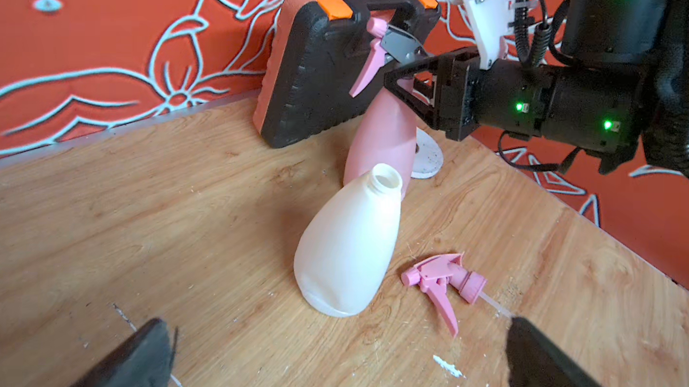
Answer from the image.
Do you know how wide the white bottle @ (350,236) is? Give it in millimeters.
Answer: ~73 mm.
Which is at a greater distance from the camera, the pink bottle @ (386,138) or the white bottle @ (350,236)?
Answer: The pink bottle.
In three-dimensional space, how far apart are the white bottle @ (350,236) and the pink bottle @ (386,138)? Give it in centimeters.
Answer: ~15.2 cm.
